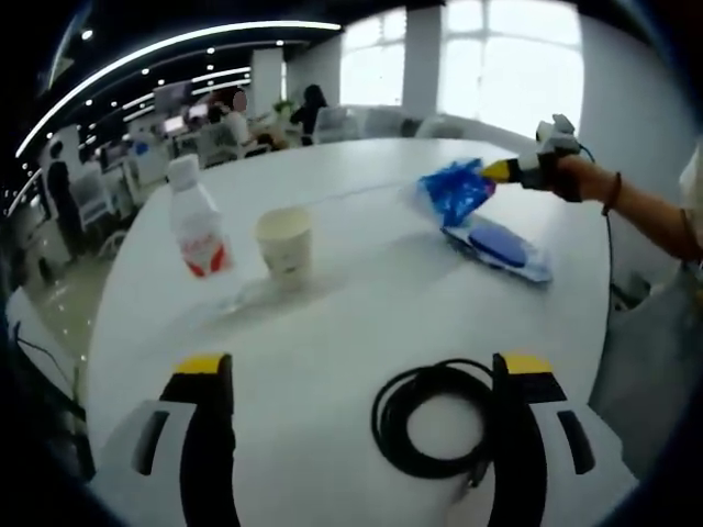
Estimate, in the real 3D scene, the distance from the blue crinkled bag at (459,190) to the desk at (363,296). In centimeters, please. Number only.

20.4

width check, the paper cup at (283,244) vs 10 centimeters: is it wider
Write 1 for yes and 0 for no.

0

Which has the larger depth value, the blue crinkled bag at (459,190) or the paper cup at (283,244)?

blue crinkled bag

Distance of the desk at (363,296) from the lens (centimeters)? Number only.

26.7

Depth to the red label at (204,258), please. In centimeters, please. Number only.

18.4

